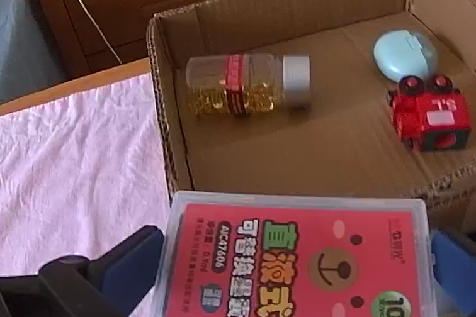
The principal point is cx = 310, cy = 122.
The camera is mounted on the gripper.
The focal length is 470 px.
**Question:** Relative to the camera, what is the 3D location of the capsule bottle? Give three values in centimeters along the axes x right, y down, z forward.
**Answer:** -3.5, -2.2, 33.2

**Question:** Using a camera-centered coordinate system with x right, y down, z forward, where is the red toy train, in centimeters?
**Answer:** 8.7, 0.0, 30.1

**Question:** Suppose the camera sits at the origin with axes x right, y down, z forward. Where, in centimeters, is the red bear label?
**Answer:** 0.0, 4.4, 13.3

